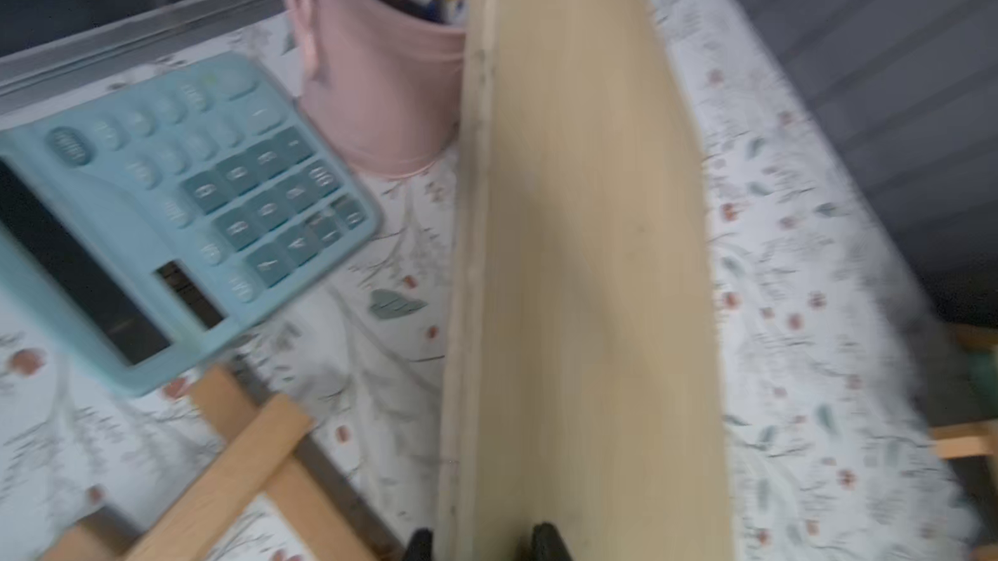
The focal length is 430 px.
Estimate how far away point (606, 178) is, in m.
0.15
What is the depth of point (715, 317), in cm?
32.2
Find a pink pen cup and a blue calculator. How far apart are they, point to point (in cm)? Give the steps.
Pink pen cup: pixel (380, 94), depth ≈ 19.2 cm
Blue calculator: pixel (136, 217), depth ≈ 19.0 cm
Offset across the image ≈ 12.0 cm
Depth offset = 19.2 - 19.0 = 0.2 cm
Distance = √(offset across the image² + depth offset²) = √(12.0² + 0.2²) = 12.0 cm
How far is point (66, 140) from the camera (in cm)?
18.5
